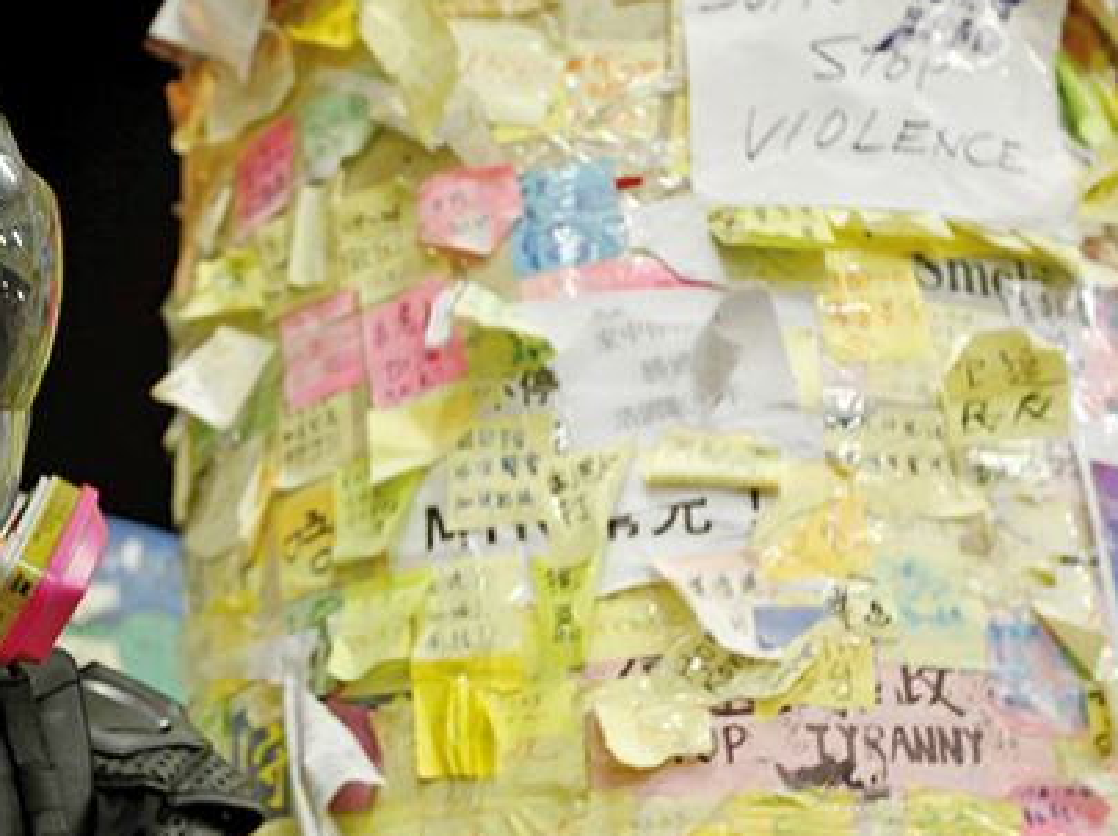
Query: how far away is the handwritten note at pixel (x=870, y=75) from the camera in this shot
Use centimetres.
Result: 225.0 centimetres
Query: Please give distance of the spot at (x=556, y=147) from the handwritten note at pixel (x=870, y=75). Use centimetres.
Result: 21.7 centimetres
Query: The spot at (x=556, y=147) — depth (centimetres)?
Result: 226.9 centimetres
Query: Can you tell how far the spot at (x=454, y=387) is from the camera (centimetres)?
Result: 227.3 centimetres
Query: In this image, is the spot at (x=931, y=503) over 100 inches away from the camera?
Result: No
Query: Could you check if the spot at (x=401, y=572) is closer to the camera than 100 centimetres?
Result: No
